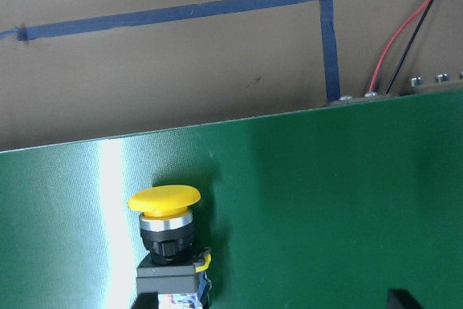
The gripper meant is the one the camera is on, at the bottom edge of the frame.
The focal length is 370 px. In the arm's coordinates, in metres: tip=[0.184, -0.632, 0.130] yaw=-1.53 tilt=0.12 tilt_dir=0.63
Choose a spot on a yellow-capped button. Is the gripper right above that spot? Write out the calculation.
Yellow-capped button: at (162, 202)
Going straight down, the gripper lands at: (270, 258)
Gap right in the picture: about -0.059 m
Gap up in the picture: about 0.037 m
Picture right, in the arm's axes = (cos(yaw), sin(yaw)) = (cos(-1.53), sin(-1.53)) = (0.041, -0.999)
Picture up, in the arm's axes = (-sin(yaw), cos(yaw)) = (0.999, 0.041)
Move = gap right * picture right + gap up * picture up = -0.059 * (0.041, -0.999) + 0.037 * (0.999, 0.041) = (0.035, 0.060) m
Goal = tip + move = (0.184, -0.632) + (0.035, 0.060) = (0.219, -0.572) m
Distance to move = sqrt(0.035^2 + 0.060^2) = 0.069 m
Lined up (within 0.02 m)? 0.069 >= 0.02, so no
